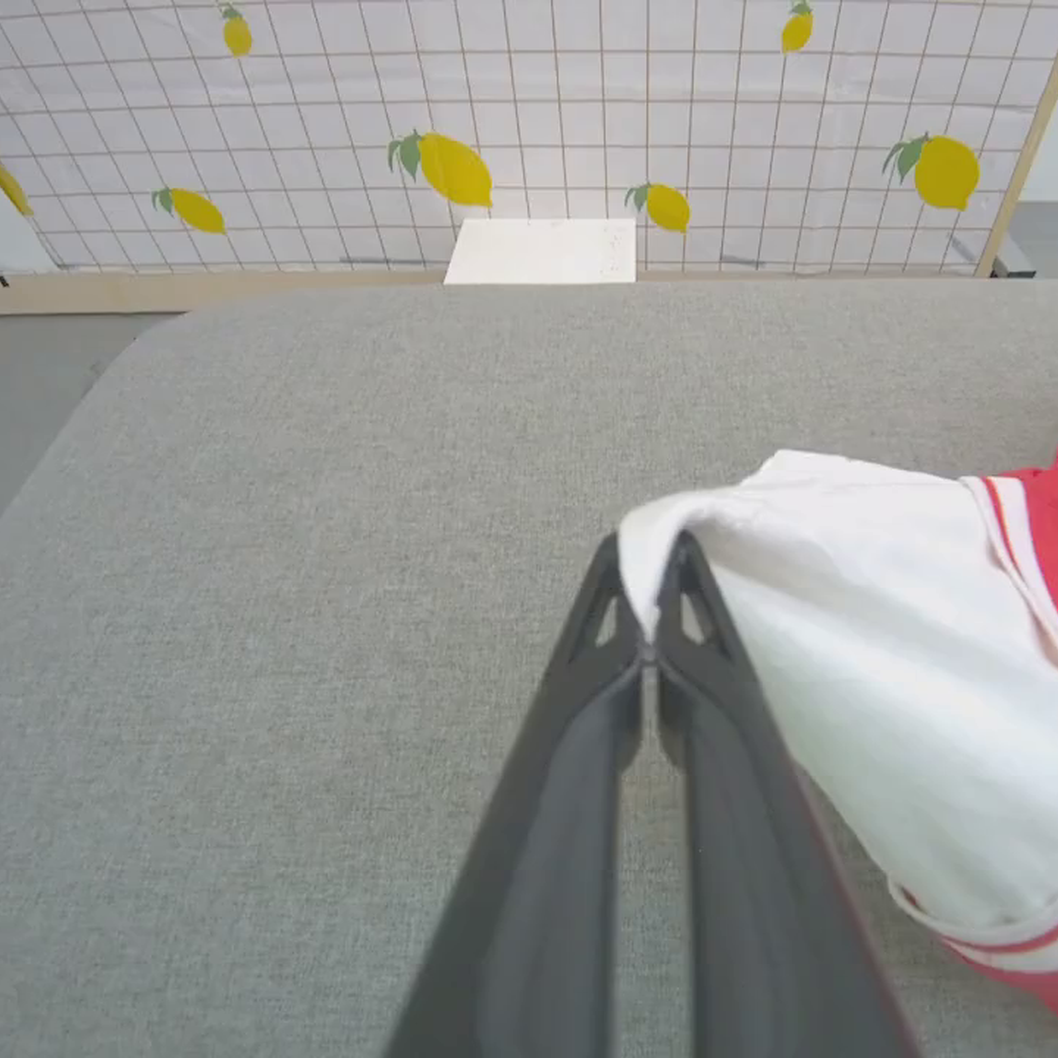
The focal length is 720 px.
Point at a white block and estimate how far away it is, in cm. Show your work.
Position in the image: (513, 252)
Edge pixels: (453, 252), (635, 252)
Size in the image = 635 - 453 = 182 px
Actual size ≈ 22.5 cm
Distance from the camera = focal length · actual size / size in the image = 720 · 22.5 / 182 = 89.0 cm
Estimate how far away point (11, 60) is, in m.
0.776
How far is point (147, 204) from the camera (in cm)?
91.4
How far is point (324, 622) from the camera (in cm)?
28.0
